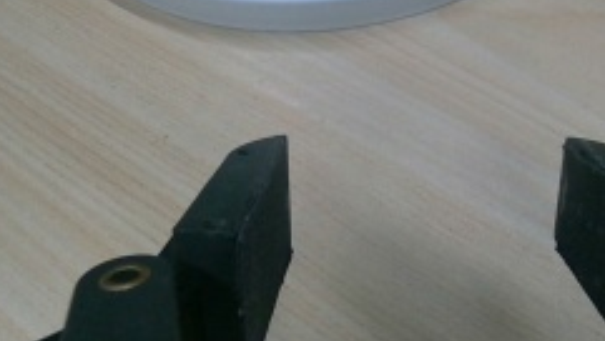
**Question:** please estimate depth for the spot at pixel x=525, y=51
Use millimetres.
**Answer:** 149 mm

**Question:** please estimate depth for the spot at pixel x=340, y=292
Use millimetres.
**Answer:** 128 mm

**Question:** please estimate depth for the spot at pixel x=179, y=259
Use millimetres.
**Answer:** 72 mm

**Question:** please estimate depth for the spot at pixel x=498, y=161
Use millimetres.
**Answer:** 135 mm

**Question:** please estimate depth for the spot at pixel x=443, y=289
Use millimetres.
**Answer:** 124 mm

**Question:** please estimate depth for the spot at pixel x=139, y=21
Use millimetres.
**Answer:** 177 mm

